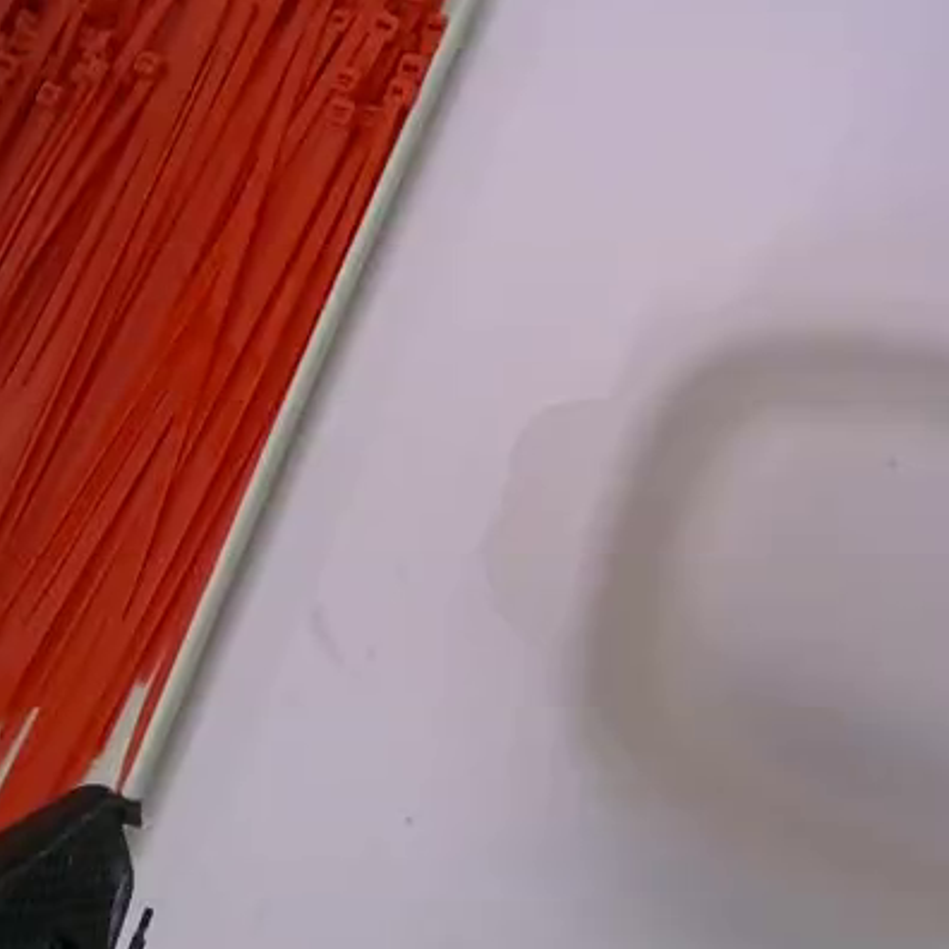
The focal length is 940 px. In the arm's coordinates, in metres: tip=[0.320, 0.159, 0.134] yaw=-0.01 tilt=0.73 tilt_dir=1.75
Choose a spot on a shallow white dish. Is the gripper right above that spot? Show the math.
Shallow white dish: pixel (931, 600)
Spot straight below the gripper: (684, 776)
Offset right in the picture ≈ 0.068 m
Offset up in the picture ≈ 0.046 m
Picture right, in the arm's axes = (cos(yaw), sin(yaw)) = (cos(-0.01), sin(-0.01)) = (1.000, -0.010)
Picture up, in the arm's axes = (-sin(yaw), cos(yaw)) = (0.010, 1.000)
Move = offset right × picture right + offset up × picture up = 0.068 × (1.000, -0.010) + 0.046 × (0.010, 1.000) = (0.068, 0.045) m
Target = tip + move = (0.320, 0.159) + (0.068, 0.045) = (0.388, 0.204) m
Length of the move = √(0.068² + 0.045²) = 0.082 m
Lined up (within 0.02 m)? 0.082 ≥ 0.02, so no
